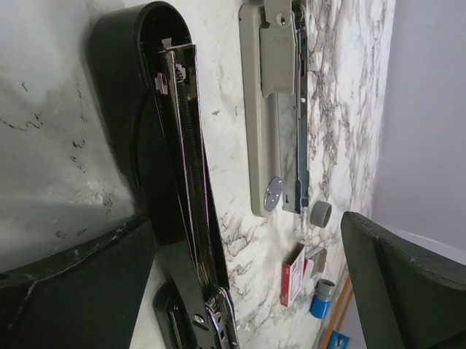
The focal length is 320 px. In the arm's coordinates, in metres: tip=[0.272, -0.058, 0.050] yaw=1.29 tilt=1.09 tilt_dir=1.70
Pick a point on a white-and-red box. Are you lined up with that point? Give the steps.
White-and-red box: at (293, 262)
Where the gripper would land if it went straight down: (182, 194)
Gap right in the picture: about 0.142 m
Gap up in the picture: about -0.163 m
Picture right, in the arm's axes = (cos(yaw), sin(yaw)) = (cos(1.29), sin(1.29)) = (0.277, 0.961)
Picture up, in the arm's axes = (-sin(yaw), cos(yaw)) = (-0.961, 0.277)
Move = gap right * picture right + gap up * picture up = 0.142 * (0.277, 0.961) + (-0.163) * (-0.961, 0.277) = (0.196, 0.091) m
Goal = tip + move = (0.272, -0.058) + (0.196, 0.091) = (0.468, 0.033) m
Distance to move = sqrt(0.196^2 + 0.091^2) = 0.216 m
Lined up (within 0.02 m)? 0.216 >= 0.02, so no
